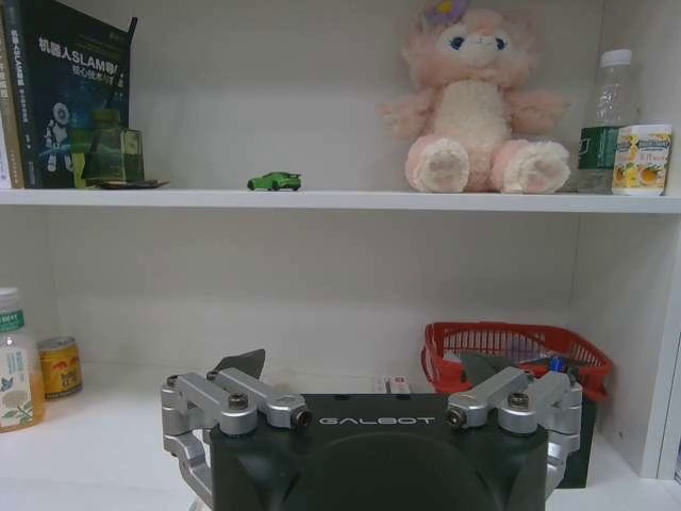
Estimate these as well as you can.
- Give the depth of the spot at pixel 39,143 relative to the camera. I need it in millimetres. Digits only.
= 571
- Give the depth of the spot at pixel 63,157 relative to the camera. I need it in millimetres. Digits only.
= 609
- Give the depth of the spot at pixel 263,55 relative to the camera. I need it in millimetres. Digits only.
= 691
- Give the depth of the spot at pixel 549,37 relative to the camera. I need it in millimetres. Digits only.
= 647
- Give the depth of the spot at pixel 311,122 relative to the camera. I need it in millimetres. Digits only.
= 704
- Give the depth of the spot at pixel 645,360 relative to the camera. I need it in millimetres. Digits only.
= 513
